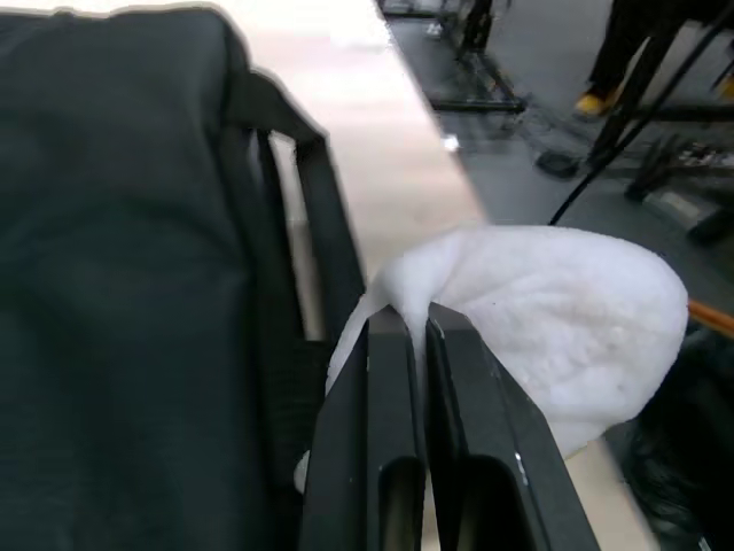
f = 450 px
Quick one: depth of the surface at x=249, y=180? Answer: 156 mm
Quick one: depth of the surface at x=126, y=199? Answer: 130 mm
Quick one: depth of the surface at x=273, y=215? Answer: 159 mm
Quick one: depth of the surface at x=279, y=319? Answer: 126 mm
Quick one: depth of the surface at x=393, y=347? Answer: 74 mm
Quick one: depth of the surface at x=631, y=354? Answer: 90 mm
